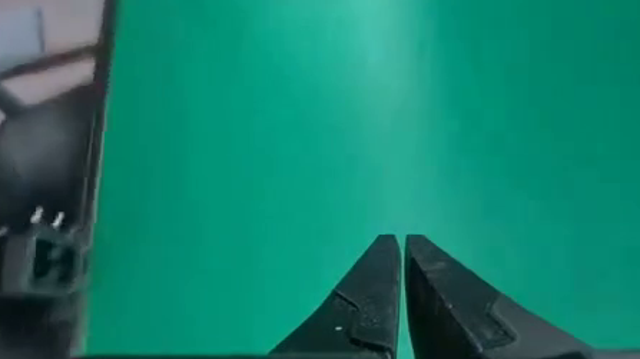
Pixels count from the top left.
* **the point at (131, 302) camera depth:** 14.9 in
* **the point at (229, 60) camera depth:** 17.1 in
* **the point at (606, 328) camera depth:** 10.4 in
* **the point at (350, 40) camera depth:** 15.6 in
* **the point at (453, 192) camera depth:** 12.8 in
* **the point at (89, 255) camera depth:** 16.1 in
